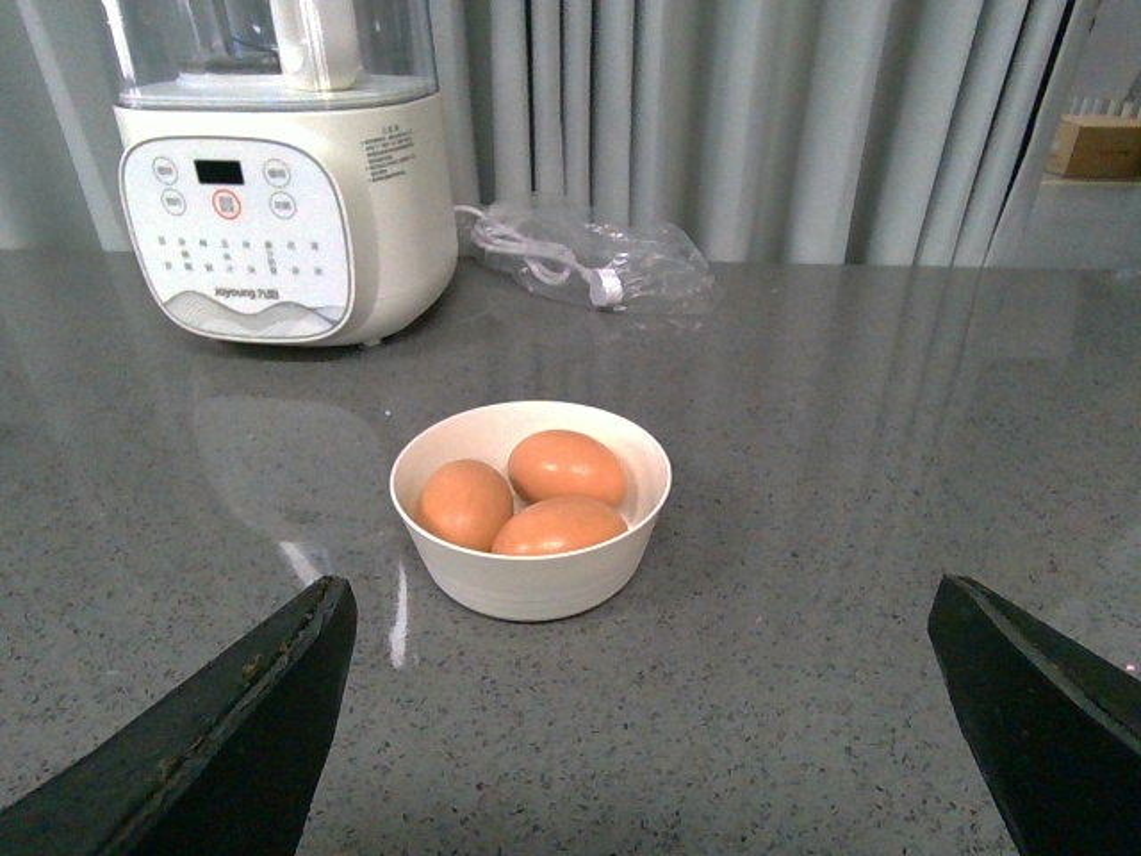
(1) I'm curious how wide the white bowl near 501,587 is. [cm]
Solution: approx. 10.9 centimeters
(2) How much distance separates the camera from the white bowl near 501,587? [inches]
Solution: approx. 10.6 inches
